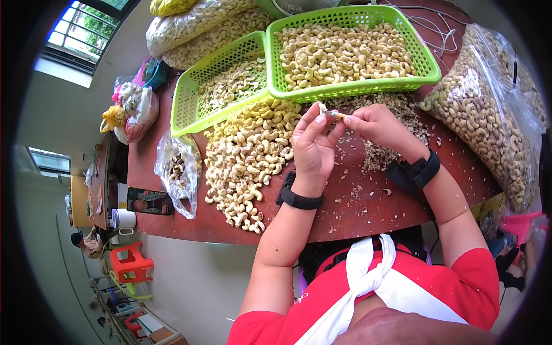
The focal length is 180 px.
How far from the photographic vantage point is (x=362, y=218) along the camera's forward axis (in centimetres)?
30.9

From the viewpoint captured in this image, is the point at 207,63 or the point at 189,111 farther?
the point at 189,111

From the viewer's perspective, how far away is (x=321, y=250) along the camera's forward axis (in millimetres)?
403

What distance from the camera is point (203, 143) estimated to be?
0.465 m

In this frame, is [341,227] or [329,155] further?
[341,227]

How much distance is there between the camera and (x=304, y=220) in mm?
291

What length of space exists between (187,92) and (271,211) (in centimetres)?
45.9

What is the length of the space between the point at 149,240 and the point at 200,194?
1486 mm

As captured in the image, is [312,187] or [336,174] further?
[336,174]

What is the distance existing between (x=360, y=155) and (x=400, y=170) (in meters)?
0.092

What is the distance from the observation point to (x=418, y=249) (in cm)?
31.9

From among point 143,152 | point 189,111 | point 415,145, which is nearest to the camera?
point 415,145

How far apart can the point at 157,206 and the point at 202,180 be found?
185mm

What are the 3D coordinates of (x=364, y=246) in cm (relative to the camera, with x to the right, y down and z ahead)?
(14.7, 13.5, 28.1)

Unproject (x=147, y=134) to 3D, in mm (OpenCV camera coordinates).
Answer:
(-622, -176, 611)

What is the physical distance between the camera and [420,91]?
28.0 cm

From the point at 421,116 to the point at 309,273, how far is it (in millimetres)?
463

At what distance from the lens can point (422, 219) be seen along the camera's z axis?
0.266 meters

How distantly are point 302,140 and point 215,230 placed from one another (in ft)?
1.066

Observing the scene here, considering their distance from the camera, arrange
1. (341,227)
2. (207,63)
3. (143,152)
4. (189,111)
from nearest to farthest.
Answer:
(341,227), (207,63), (189,111), (143,152)

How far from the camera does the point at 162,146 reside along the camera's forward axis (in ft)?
1.298

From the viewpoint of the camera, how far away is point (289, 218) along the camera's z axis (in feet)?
0.938

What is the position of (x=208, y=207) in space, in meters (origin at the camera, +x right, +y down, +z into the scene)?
(-0.200, 0.091, 0.435)
